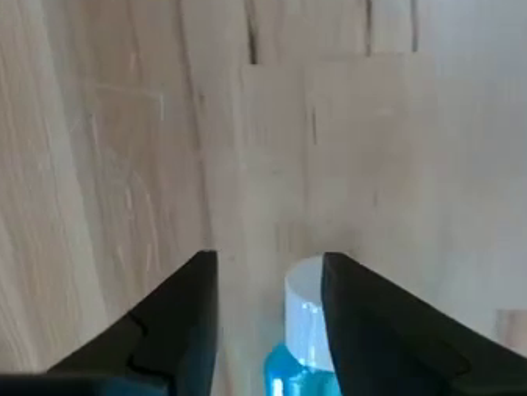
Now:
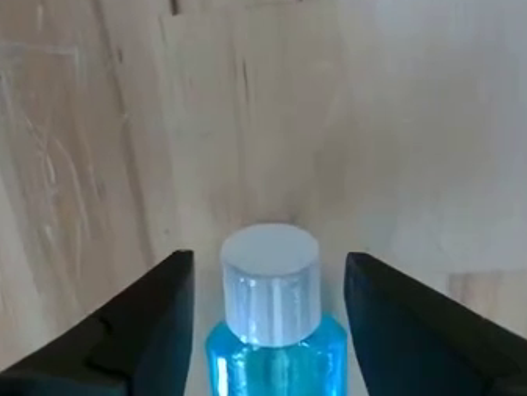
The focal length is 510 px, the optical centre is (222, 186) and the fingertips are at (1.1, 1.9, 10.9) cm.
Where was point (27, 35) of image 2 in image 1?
[119, 78]
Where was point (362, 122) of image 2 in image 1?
[419, 167]
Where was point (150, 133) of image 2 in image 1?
[223, 169]
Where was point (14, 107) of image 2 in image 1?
[101, 141]
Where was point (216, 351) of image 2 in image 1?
[274, 372]
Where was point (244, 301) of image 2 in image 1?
[306, 326]
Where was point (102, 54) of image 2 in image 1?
[185, 97]
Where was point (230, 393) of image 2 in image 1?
out of view
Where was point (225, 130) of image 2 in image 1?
[293, 169]
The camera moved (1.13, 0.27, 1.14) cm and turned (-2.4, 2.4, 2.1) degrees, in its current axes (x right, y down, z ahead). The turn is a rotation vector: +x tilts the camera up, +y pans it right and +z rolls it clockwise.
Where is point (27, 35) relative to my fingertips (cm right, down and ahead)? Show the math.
In image 1: (119, 78)
Lens distortion: small
Corrected for the turn = (119, 78) rotated by (2.4, -2.4, -2.1) degrees = (91, 59)
Parallax in x = 91 - 27 = 64 px
Pixels from centre = 91 - 222 = -131 px
Depth = (focal length * move right - pixels from centre * move ahead) / parallax = (510 * 1.13 - (-131) * 1.14) / 64 = (576.3 - (-149.34)) / 64 = 725.64 / 64 = 11.3 cm
Right of the camera = (x - centre x) * depth / focal length = (27 - 222) * 11.3 / 510 = -4.3 cm
Down from the camera = (y - centre y) * depth / focal length = (35 - 186) * 11.3 / 510 = -3.3 cm
Offset = (right, down, depth) - fingertips = (-4.3, -3.3, 11.3) - (1.1, 1.9, 10.9) = (-5.4, -5.2, 0.4) cm
Would the fingertips close on that exact spot? no
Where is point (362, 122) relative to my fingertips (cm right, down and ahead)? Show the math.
In image 1: (419, 167)
Lens distortion: small
Corrected for the turn = (419, 167) rotated by (2.4, -2.4, -2.1) degrees = (394, 139)
Parallax in x = 394 - 362 = 32 px
Pixels from centre = 394 - 222 = 172 px
Depth = (focal length * move right - pixels from centre * move ahead) / parallax = (510 * 1.13 - 172 * 1.14) / 32 = (576.3 - 196.08) / 32 = 380.22 / 32 = 11.9 cm
Right of the camera = (x - centre x) * depth / focal length = (362 - 222) * 11.9 / 510 = 3.3 cm
Down from the camera = (y - centre y) * depth / focal length = (122 - 186) * 11.9 / 510 = -1.5 cm
Offset = (right, down, depth) - fingertips = (3.3, -1.5, 11.9) - (1.1, 1.9, 10.9) = (2.2, -3.4, 1.0) cm
Would the fingertips close on that exact spot? no
